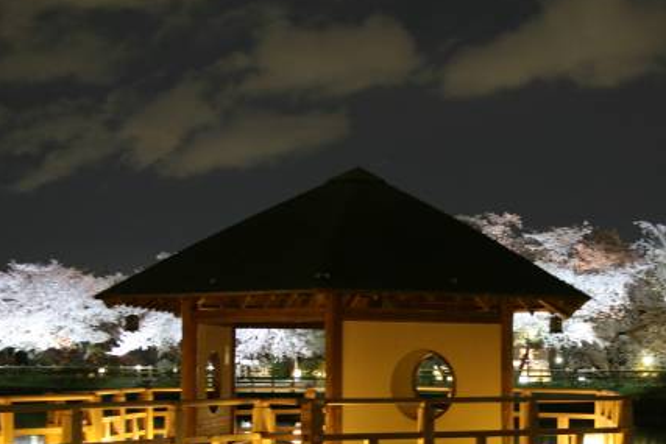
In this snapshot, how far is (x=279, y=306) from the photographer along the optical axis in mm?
14387

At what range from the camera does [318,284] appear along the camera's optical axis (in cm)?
1326

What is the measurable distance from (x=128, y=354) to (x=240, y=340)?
33.4ft

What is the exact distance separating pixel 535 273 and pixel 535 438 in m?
2.54

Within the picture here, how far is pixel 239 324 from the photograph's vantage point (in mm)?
15441

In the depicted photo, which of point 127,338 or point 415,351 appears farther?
point 127,338

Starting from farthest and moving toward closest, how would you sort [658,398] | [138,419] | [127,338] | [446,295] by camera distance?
[127,338] > [658,398] > [138,419] > [446,295]

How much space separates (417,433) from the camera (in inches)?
507

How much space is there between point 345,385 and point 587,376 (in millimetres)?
32970

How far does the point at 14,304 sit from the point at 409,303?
48685 mm

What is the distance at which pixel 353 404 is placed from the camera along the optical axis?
13.1 metres

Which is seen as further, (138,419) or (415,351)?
(138,419)

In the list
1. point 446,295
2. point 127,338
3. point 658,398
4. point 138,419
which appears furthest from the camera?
point 127,338

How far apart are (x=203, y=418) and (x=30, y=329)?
45283mm

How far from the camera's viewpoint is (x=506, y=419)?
14.3 meters

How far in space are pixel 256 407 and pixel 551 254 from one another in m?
42.0

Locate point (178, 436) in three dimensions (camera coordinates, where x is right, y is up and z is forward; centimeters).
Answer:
(-153, -214, 1231)

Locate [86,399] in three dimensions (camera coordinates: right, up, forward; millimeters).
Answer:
(-3239, -2362, 16573)

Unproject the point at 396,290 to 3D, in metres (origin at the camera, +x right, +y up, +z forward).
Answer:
(0.69, -0.74, 13.34)

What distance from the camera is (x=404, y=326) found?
14067 millimetres

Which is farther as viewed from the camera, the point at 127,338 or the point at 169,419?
the point at 127,338

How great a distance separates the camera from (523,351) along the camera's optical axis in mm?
47974

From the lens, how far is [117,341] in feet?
190
